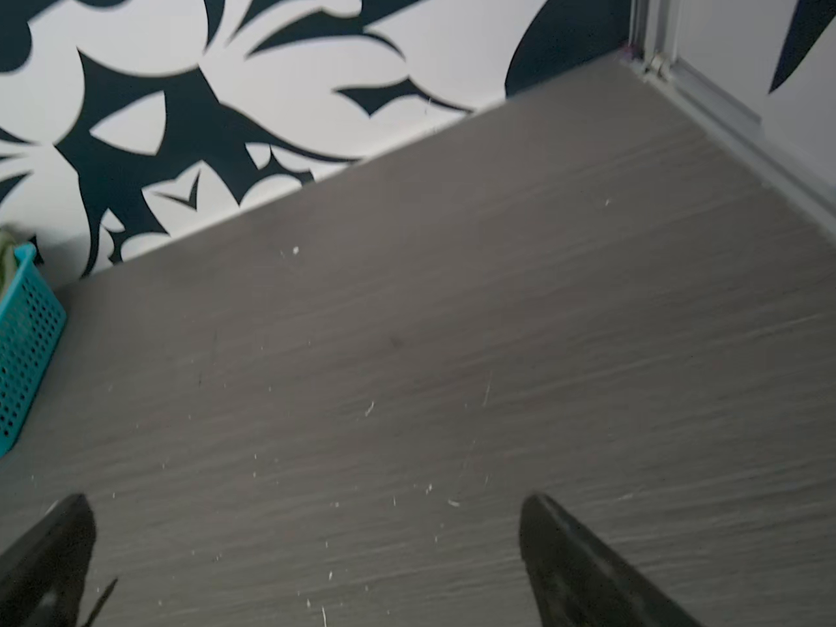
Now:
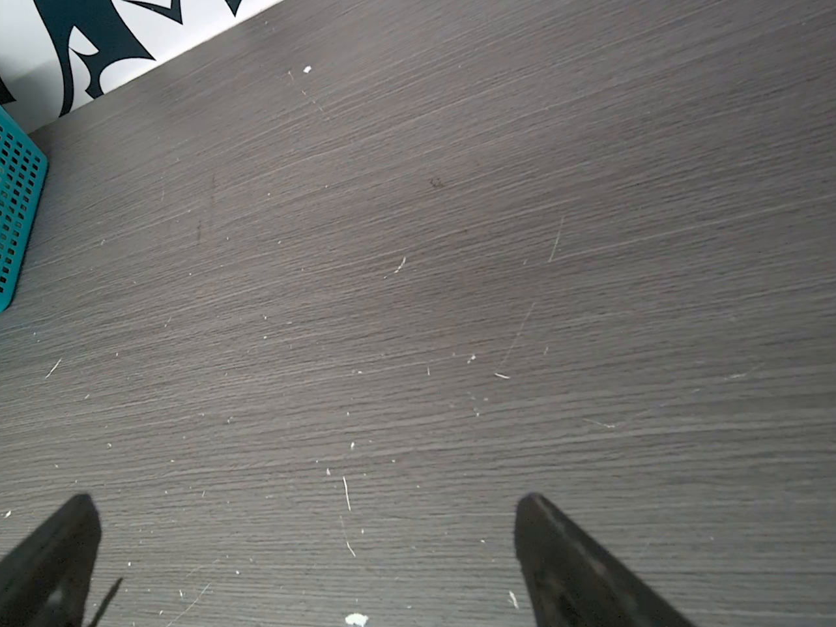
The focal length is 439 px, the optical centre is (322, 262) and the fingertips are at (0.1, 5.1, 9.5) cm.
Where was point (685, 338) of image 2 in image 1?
[587, 466]
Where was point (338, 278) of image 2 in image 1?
[318, 420]
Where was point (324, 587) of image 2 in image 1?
out of view
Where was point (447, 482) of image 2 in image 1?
[412, 605]
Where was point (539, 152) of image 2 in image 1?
[470, 319]
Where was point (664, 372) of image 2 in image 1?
[575, 495]
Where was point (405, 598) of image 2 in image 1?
out of view
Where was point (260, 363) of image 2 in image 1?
[249, 499]
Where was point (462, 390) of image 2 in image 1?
[423, 517]
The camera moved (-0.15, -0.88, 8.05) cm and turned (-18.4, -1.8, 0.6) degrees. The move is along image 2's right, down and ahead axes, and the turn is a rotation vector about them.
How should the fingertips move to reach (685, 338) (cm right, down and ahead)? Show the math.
Same point in image 1: (587, 466)
Lens distortion: small
With the camera's turn undone = (587, 466) rotated by (18.4, 1.8, -0.6) degrees = (583, 312)
Disparity in x = 583 - 685 = -102 px
Pixels from centre = 583 - 322 = 261 px
Depth = (focal length * move right - pixels from centre * move ahead) / disparity = (439 * (-0.15) - 261 * 8.05) / (-102) = (-65.85 - 2101.05) / (-102) = -2166.9 / (-102) = 21.2 cm
Right of the camera: about 17.6 cm
Down from the camera: about 3.5 cm
Offset = (right, down, depth) - fingertips = (17.6, 3.5, 21.2) - (0.1, 5.1, 9.5) = (17.5, -1.6, 11.7) cm
Would closing now pinch that exact spot? no
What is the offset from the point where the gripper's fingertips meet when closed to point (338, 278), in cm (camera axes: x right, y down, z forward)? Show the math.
Same point in image 1: (318, 420)
Lens distortion: small
With the camera's turn undone = (318, 420) rotated by (18.4, 1.8, -0.6) degrees = (333, 273)
Disparity in x = 333 - 338 = -5 px, too small to triangulate
Estimated depth: about 31.4 cm
Right of the camera = (x - centre x) * depth / focal length = (338 - 322) * 31.4 / 439 = 1.1 cm
Down from the camera = (y - centre y) * depth / focal length = (278 - 262) * 31.4 / 439 = 1.1 cm
Offset = (right, down, depth) - fingertips = (1.1, 1.1, 31.4) - (0.1, 5.1, 9.5) = (1.0, -4.0, 21.9) cm
Would closing now pinch that exact spot? no
